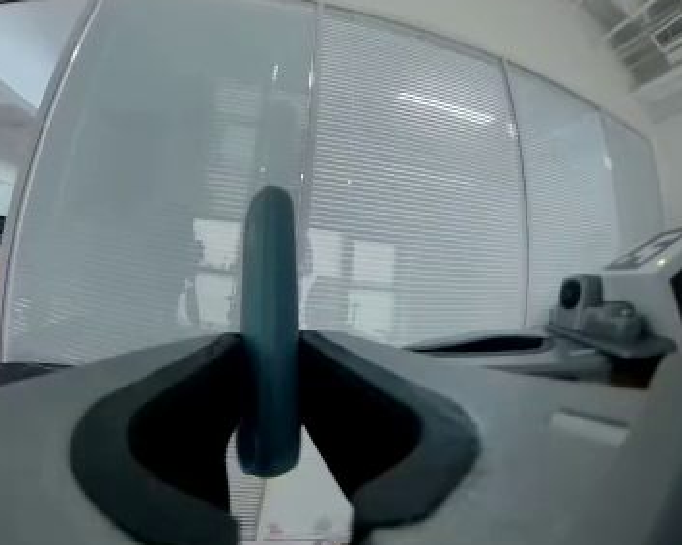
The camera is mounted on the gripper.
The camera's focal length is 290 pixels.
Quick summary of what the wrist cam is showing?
A gripper is holding an upright blue-green elongated object in front of tall glass panels with white blinds, with some grey equipment off to the right.
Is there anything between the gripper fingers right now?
Yes, a long rounded object is held between them.
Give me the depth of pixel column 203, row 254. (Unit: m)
Approximately 0.945 metres.
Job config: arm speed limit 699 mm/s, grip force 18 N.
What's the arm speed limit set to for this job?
The arm speed limit is 699 mm/s.
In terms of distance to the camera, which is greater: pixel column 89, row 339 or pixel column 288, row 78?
Pixel column 288, row 78.
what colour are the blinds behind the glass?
White or light grey
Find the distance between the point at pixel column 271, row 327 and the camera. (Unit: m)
Approximately 0.103 metres.
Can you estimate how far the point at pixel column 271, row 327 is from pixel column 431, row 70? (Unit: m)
Approximately 1.611 metres.
